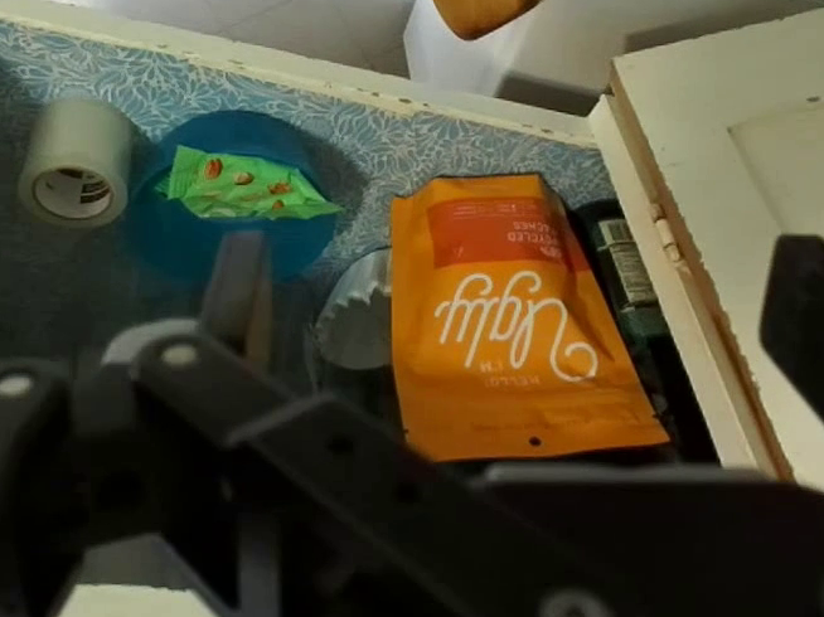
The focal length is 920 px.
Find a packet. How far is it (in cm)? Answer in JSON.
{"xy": [514, 373], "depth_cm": 51.4}
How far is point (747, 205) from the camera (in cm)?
46.3
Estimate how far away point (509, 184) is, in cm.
57.4
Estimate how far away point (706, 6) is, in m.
0.628
